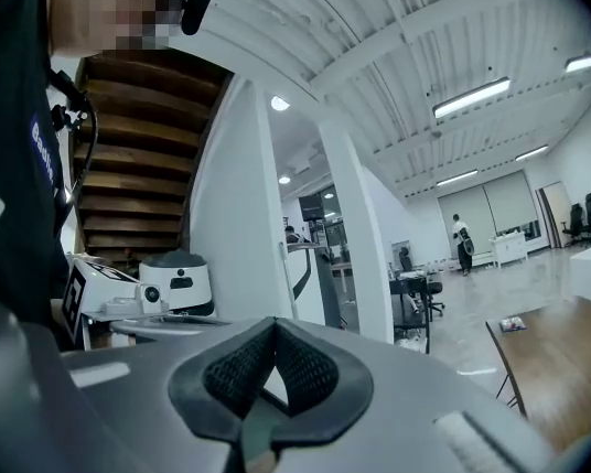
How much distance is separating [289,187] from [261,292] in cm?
819.3

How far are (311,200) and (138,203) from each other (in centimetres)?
209.7

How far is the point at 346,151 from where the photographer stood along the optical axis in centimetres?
145.4

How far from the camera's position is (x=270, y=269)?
82.0 centimetres

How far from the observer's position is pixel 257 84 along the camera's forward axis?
1.057m

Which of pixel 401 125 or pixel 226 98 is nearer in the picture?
pixel 226 98

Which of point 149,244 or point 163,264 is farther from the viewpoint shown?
point 149,244

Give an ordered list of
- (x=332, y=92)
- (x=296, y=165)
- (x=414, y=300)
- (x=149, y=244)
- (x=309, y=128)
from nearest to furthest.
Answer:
(x=332, y=92), (x=149, y=244), (x=414, y=300), (x=309, y=128), (x=296, y=165)

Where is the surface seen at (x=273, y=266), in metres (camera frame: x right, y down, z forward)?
(-0.105, 0.147, 0.809)

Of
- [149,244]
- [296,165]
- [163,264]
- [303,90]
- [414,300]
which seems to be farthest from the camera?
[296,165]

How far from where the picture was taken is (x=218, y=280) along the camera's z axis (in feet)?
4.181

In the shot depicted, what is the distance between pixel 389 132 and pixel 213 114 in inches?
98.79

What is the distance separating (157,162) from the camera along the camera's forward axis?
3.819 feet

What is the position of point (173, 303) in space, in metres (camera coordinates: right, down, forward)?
(-0.819, 0.467, 0.918)

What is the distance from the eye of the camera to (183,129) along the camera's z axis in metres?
1.187

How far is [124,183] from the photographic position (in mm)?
1074

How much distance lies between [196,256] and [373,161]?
2.933 metres

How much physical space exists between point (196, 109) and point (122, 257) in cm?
188.6

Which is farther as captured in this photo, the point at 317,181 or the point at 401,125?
the point at 317,181

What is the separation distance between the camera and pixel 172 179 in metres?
1.442

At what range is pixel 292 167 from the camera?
23.905 ft

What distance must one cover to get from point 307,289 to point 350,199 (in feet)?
2.808

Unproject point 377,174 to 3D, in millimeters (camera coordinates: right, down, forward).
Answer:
(1660, -1221, 3100)
